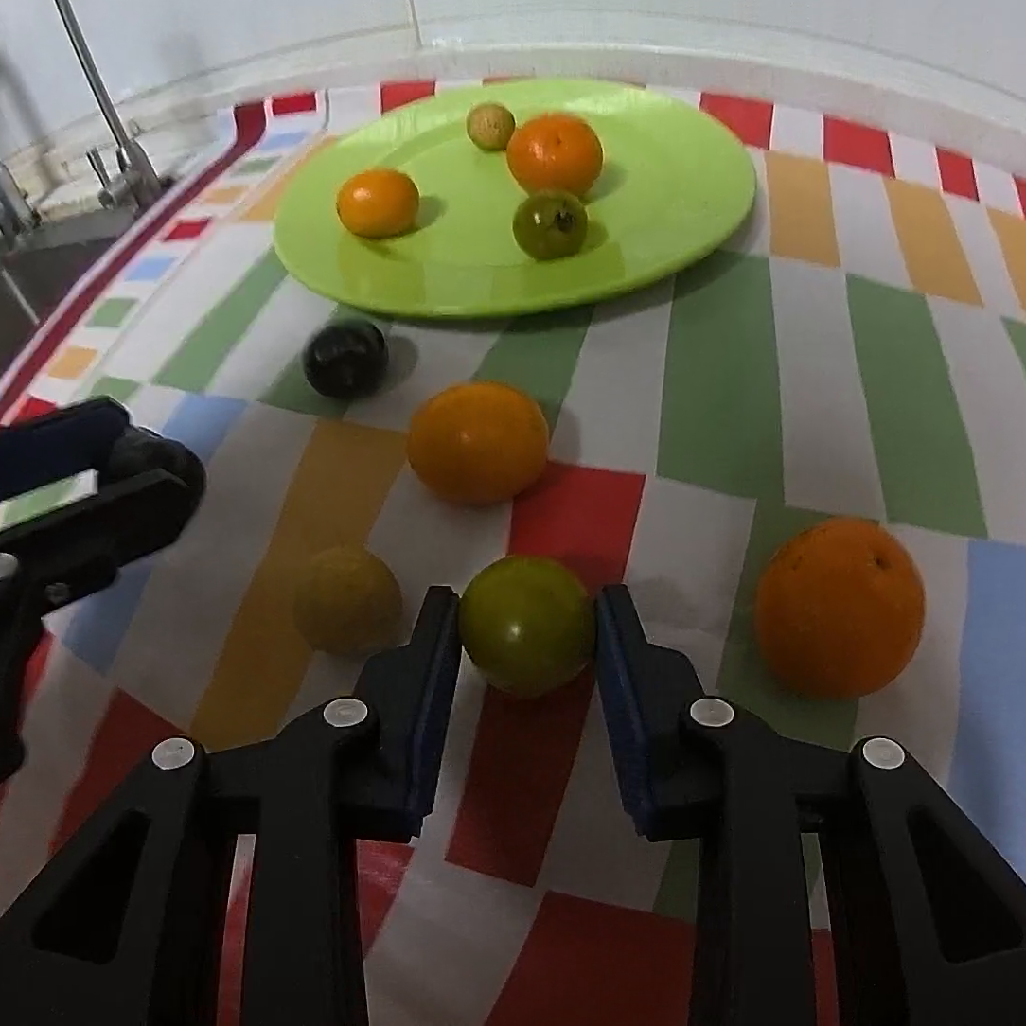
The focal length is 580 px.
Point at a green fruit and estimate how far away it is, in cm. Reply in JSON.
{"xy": [528, 625], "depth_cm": 10.9}
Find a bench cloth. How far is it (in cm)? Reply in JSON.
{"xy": [850, 383], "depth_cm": 17.2}
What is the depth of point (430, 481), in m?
0.152
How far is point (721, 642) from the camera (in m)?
0.130
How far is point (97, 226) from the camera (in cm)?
37.6
